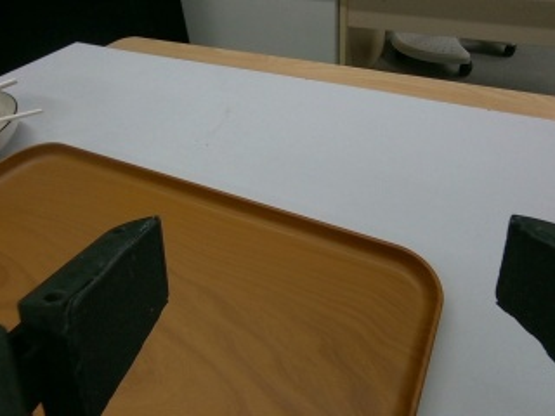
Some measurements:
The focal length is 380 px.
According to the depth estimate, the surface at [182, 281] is 0.241 m from the camera.
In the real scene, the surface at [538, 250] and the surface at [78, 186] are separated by 0.333 m, point to point.
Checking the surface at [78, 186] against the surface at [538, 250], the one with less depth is the surface at [538, 250].
